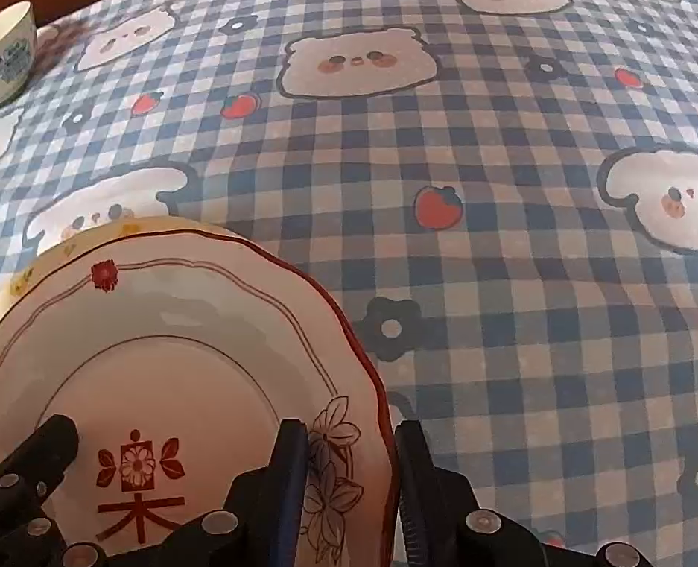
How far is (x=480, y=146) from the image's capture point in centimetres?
23.0

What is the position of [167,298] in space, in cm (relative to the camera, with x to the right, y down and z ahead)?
(-6.4, 0.5, 15.3)

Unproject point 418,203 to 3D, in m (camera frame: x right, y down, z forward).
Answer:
(0.033, -0.038, 0.214)

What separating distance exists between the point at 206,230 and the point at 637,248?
0.641ft

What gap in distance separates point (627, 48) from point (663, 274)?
0.20m

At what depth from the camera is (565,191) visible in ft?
0.69

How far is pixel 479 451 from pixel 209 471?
0.328 ft

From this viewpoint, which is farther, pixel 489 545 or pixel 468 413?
pixel 468 413

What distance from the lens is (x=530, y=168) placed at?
0.724 ft

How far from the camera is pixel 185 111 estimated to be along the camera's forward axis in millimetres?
268

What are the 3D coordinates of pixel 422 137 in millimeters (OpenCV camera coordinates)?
(39, -79, 236)

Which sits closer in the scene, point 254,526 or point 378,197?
point 254,526

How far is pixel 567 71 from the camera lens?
0.844ft

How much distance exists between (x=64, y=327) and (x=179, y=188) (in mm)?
107

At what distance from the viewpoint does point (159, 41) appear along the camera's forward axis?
0.32 meters

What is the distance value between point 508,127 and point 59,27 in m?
0.48

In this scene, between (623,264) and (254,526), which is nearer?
(254,526)

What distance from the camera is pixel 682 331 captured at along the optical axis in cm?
17.0

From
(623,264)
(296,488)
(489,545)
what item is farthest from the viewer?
(623,264)

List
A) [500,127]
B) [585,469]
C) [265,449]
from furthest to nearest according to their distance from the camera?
1. [500,127]
2. [585,469]
3. [265,449]

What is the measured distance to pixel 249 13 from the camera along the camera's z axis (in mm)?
320

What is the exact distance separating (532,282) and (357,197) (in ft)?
0.30

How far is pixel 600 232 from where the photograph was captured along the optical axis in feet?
0.66
